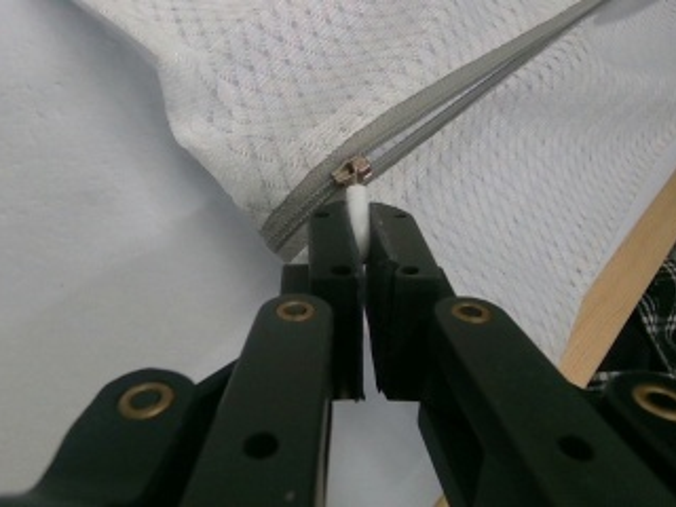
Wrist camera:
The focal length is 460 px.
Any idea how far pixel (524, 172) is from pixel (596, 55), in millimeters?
Approximately 96 millimeters.

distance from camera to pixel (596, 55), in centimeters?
About 24.2 centimeters.

